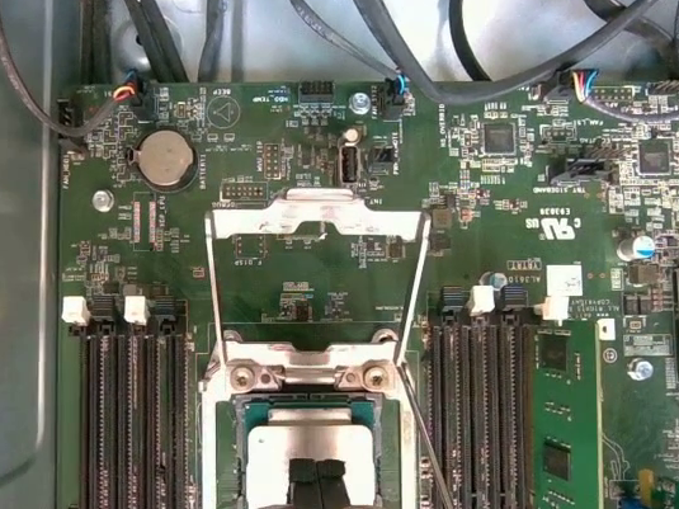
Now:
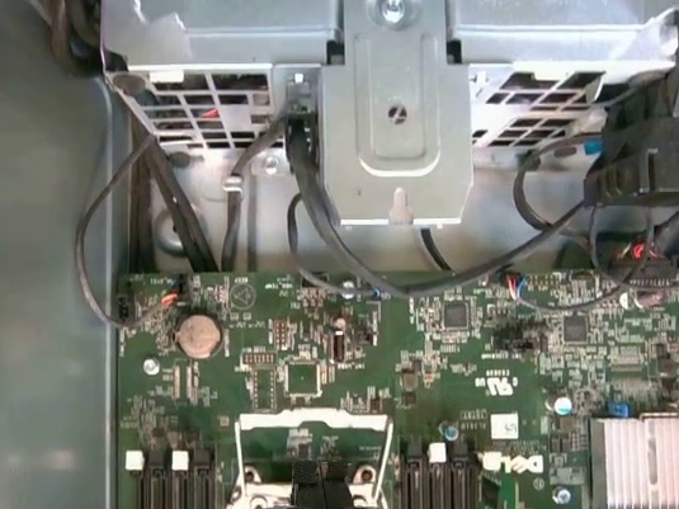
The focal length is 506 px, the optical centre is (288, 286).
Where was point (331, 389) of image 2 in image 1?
hidden
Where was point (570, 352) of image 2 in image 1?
[648, 186]
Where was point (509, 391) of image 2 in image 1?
[570, 235]
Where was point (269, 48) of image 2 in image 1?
out of view
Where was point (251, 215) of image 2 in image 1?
[237, 27]
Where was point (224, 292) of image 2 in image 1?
[199, 107]
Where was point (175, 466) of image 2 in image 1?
[129, 316]
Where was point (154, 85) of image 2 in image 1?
out of view
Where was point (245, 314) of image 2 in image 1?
[227, 134]
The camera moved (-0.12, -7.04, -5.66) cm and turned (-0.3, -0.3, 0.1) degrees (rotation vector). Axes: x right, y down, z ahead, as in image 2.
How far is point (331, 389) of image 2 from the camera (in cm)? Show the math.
Same point in image 1: hidden, so can't triangulate
Estimated depth ≈ 24.0 cm
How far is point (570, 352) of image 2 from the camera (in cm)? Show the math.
Same point in image 1: (648, 186)
Lens distortion: small
Corrected for the turn = (648, 186) rotated by (0.3, 0.3, -0.1) degrees = (652, 182)
Shift in y = 182 − 352 = -170 px
Pixels from centre = 182 − 286 = -104 px
Depth = (focal length × move down − pixels from centre × move ahead) ÷ shift = (506 × (-7.04) − (-104) × (-5.66)) ÷ (-170) = (-3562.24 − 588.64) ÷ (-170) = -4150.88 ÷ (-170) = 24.4 cm
